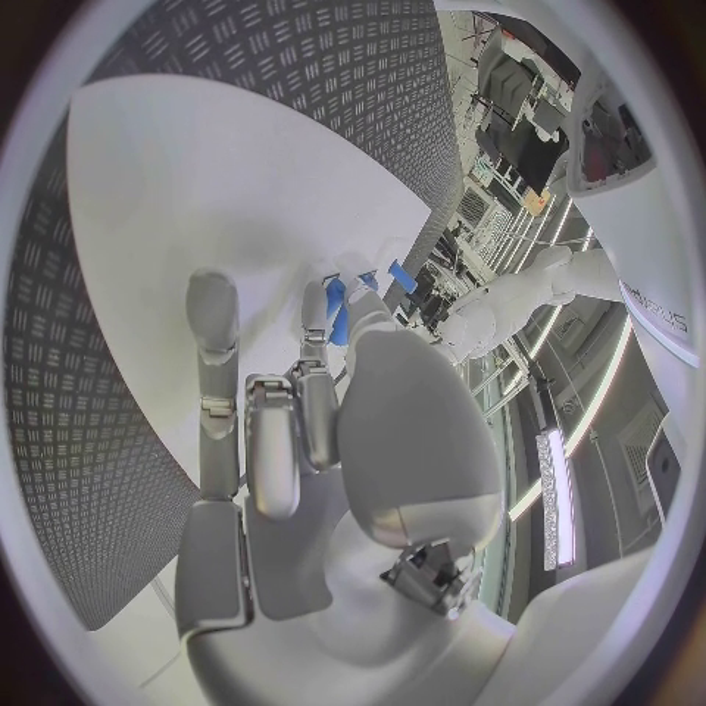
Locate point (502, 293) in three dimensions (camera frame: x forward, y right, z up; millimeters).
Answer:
(326, 317, 94)

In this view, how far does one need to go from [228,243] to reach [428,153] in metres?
0.222

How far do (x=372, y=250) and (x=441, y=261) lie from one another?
679mm

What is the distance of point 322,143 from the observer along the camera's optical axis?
0.254ft

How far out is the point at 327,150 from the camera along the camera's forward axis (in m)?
0.082

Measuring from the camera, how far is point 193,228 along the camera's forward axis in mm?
55

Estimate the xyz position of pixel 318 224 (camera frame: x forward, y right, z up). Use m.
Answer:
(0.112, -0.017, 0.062)

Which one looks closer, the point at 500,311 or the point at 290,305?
the point at 290,305

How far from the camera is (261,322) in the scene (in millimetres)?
122

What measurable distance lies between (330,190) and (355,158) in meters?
0.025

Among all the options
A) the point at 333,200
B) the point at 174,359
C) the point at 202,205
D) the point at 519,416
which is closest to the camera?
the point at 202,205

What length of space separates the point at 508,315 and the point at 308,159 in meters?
0.422

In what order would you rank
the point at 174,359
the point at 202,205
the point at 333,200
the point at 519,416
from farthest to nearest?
the point at 519,416, the point at 333,200, the point at 174,359, the point at 202,205

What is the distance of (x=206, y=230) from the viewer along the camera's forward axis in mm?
60

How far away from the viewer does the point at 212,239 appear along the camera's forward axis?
64 millimetres

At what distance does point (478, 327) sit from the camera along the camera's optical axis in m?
0.337

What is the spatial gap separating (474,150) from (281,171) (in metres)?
3.235

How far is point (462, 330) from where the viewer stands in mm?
344

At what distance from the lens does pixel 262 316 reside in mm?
120

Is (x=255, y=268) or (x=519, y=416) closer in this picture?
(x=255, y=268)

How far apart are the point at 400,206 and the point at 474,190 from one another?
258.3cm

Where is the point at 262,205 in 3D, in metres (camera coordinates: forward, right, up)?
(0.075, -0.037, 0.052)

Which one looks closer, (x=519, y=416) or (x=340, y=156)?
(x=340, y=156)
